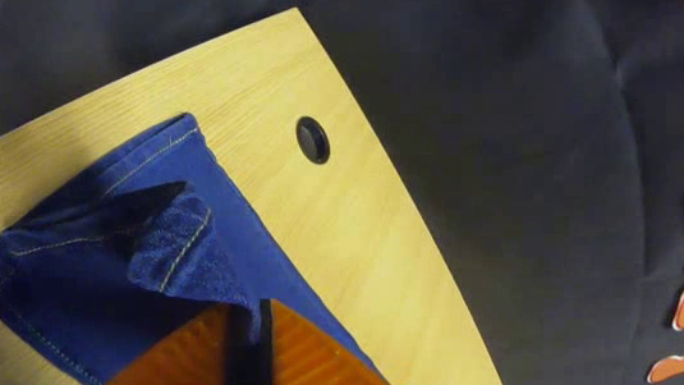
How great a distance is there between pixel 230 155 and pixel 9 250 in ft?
0.669

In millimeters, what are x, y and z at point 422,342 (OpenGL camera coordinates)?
(123, -244, -549)

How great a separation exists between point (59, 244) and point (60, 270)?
0.017 metres

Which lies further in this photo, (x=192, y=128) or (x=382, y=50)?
(x=382, y=50)

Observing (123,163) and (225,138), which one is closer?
(123,163)

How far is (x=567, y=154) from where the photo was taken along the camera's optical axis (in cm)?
48.4

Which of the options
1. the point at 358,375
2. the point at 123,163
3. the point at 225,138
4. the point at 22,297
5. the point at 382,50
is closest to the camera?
the point at 358,375

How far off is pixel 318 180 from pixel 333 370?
0.345 meters

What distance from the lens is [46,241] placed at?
179 mm

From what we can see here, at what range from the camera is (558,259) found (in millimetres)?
615

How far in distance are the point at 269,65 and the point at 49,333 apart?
1.183 ft

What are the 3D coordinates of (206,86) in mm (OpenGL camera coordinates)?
(-117, 104, -330)

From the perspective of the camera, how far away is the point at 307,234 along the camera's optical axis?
394mm

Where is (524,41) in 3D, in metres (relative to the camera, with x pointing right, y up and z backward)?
(0.224, 0.186, -0.418)

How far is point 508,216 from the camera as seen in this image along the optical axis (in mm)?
598

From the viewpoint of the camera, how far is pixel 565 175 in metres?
0.508

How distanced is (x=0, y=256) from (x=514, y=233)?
25.30 inches

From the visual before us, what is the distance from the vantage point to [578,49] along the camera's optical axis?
1.272 feet

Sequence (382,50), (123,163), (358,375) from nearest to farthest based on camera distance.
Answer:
1. (358,375)
2. (123,163)
3. (382,50)

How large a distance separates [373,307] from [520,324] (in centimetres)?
40.1

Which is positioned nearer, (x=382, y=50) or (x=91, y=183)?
(x=91, y=183)

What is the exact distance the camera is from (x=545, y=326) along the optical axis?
2.131ft

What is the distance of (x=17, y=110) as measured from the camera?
22.50 inches
